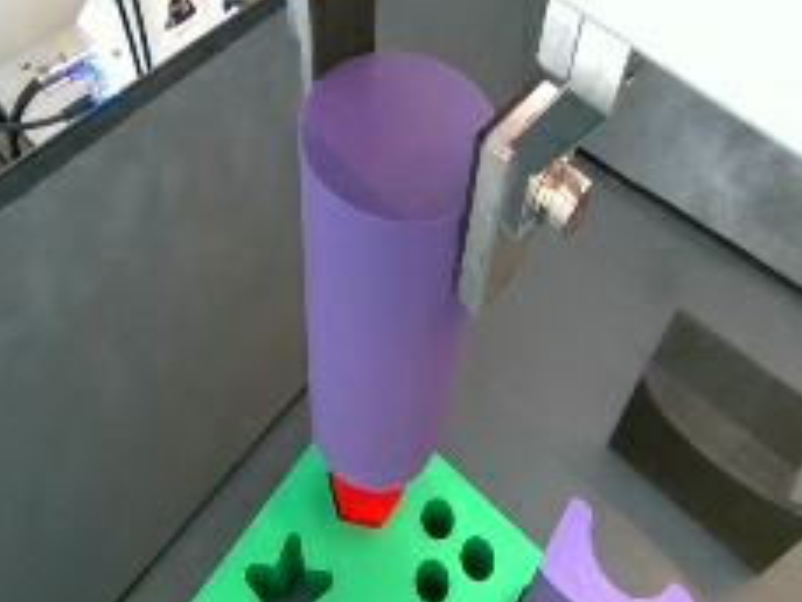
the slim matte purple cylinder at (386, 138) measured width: 3.9cm
